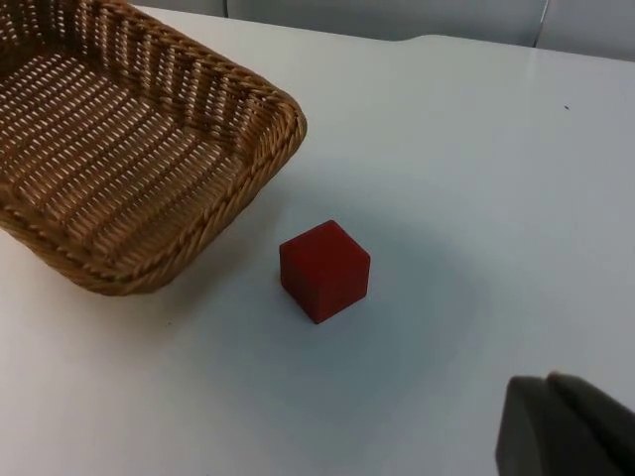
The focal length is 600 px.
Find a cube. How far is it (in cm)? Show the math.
Position in the image: (325, 270)
Opposite edges: (303, 233), (347, 306)
Apparent span = √((347 − 303)² + (306 − 233)²) = 85 px
Physical span ≈ 6.7 cm
Distance = focal length × physical span ÷ apparent span = 600 × 6.7 ÷ 85 = 47.3 cm
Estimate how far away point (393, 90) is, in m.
0.680
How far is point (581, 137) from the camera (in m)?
0.627
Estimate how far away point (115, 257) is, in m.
0.461
